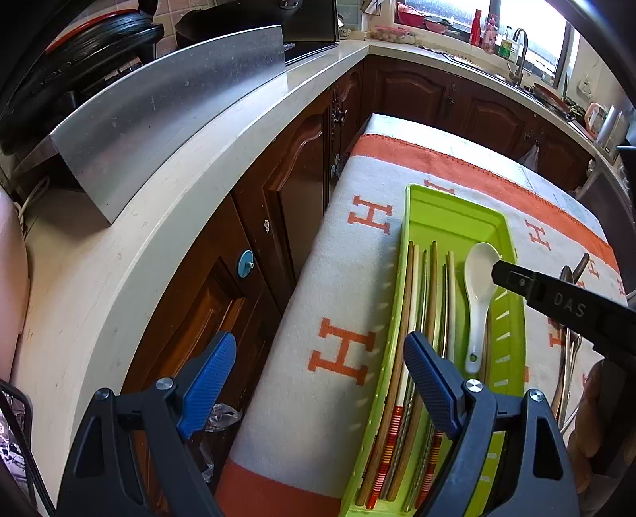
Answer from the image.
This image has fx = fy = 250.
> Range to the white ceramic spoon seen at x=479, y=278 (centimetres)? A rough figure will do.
19 cm
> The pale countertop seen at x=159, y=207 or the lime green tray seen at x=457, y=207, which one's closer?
the pale countertop
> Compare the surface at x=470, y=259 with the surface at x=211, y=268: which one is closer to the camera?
the surface at x=470, y=259
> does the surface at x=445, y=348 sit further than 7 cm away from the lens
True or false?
true
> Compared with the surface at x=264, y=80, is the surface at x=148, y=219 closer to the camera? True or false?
true
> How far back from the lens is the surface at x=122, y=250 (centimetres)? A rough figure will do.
12 cm
